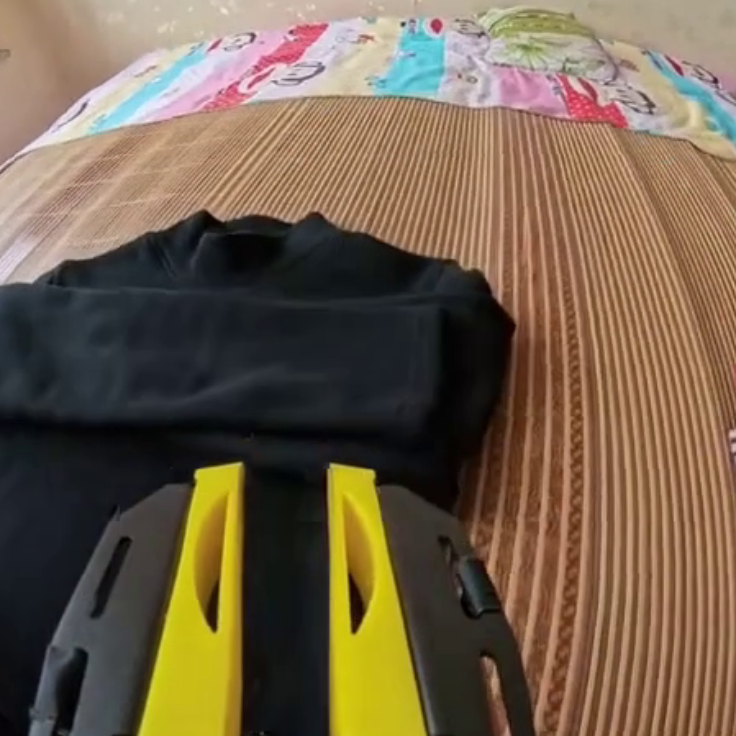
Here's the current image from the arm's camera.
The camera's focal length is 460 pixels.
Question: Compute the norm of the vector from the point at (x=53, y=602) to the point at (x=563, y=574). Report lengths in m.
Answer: around 0.305 metres

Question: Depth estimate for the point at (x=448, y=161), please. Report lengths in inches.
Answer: around 21.9 inches

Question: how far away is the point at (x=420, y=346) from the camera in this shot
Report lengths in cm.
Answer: around 28.0 centimetres

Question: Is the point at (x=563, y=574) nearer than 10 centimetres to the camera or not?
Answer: no

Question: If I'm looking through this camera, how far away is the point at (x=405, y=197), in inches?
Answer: around 19.4 inches

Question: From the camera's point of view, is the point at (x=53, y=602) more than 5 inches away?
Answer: yes

